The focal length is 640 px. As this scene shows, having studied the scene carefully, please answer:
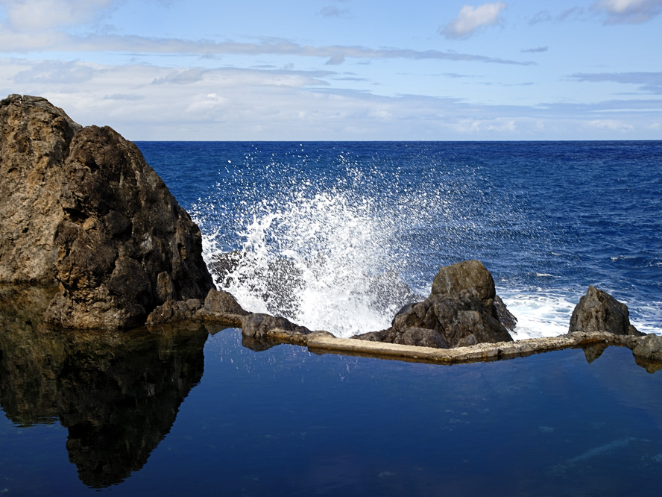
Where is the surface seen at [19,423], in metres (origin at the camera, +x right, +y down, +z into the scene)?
(-4.26, 2.39, 8.75)

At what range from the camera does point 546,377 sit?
10.1 meters

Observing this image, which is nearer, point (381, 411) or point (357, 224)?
point (381, 411)

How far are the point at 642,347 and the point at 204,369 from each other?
302 inches

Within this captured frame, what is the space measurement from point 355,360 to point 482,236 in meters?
21.9

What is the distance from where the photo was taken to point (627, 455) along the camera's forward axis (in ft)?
24.9

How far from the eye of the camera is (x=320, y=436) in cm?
809

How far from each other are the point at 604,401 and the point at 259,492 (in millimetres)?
5301

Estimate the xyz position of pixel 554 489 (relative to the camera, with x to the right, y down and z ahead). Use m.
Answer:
(2.40, 2.59, 6.86)

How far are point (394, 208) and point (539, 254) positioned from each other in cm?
1402

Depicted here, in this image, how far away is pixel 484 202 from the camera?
4345 cm

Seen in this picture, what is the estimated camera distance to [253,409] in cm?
901

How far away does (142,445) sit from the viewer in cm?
800

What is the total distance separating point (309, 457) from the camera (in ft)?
24.7

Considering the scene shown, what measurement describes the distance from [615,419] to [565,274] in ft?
55.0

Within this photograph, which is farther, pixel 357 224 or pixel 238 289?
pixel 357 224

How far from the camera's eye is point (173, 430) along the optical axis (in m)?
8.37

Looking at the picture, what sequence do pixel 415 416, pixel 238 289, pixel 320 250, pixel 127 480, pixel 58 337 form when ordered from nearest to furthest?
pixel 127 480 < pixel 415 416 < pixel 58 337 < pixel 238 289 < pixel 320 250

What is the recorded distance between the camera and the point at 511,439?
7.95 m

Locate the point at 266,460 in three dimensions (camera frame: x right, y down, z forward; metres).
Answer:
(-0.76, 2.48, 7.49)

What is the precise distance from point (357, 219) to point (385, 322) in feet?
49.3

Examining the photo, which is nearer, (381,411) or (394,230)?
(381,411)

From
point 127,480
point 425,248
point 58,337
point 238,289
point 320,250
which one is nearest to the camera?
point 127,480
